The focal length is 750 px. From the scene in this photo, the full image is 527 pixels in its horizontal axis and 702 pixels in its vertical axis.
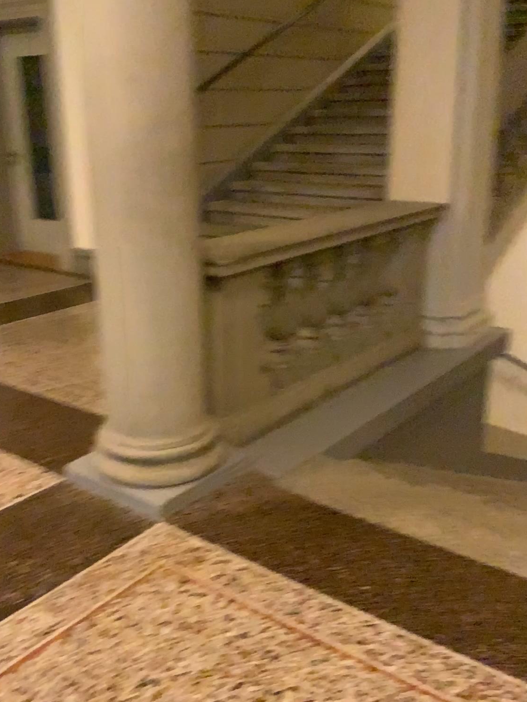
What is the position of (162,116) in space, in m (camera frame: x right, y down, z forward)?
(-0.34, -0.79, 2.50)

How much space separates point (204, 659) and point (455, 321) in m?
3.18

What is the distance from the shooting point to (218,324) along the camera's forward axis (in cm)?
306

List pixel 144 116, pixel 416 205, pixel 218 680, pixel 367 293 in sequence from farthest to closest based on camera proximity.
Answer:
1. pixel 416 205
2. pixel 367 293
3. pixel 144 116
4. pixel 218 680

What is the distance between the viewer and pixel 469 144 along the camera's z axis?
4.38 metres

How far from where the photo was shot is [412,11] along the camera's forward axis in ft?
14.2

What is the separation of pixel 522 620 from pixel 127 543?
1.28m

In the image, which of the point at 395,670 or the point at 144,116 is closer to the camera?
the point at 395,670

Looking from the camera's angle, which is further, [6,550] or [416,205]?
[416,205]

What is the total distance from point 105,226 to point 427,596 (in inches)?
64.1

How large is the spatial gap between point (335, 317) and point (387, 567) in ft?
5.42

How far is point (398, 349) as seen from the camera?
4357 millimetres

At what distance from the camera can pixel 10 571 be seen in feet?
8.00

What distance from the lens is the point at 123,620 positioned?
2212mm

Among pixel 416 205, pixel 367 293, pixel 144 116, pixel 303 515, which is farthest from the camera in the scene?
pixel 416 205

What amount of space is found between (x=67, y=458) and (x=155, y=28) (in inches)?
70.2

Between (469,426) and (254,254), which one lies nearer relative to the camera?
(254,254)

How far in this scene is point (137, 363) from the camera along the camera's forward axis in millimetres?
2768

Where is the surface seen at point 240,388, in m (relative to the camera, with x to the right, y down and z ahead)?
(-0.10, 0.16, 3.24)

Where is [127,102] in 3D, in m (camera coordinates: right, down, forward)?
(-0.46, -0.83, 2.48)

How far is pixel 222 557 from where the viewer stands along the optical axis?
2.52 m

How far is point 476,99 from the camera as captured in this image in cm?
431

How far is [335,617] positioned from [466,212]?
3024mm
